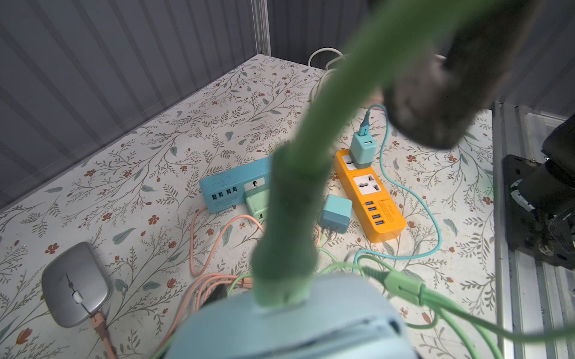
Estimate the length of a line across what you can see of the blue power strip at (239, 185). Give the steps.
Real size ≈ 5.4 cm
Edges: (234, 168), (244, 201)
Size in pixels = √((244 − 234)² + (201 − 168)²) = 34 px
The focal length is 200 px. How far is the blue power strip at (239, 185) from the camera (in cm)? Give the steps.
Distance = focal length × real size / size in pixels = 200 × 5.4 / 34 = 31.8 cm
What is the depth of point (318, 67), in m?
0.69
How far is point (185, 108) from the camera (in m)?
0.53
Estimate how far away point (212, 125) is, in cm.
47.8
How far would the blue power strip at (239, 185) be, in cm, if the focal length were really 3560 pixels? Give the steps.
Distance = focal length × real size / size in pixels = 3560 × 5.4 / 34 = 565.4 cm
